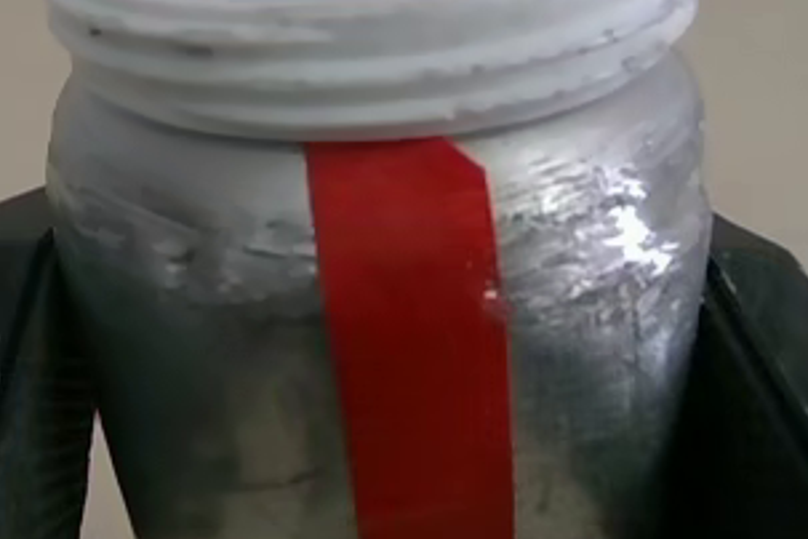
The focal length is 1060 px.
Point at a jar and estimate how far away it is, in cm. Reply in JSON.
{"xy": [398, 49], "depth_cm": 5.8}
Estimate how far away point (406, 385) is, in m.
0.060
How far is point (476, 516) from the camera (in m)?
0.065
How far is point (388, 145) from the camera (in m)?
0.061
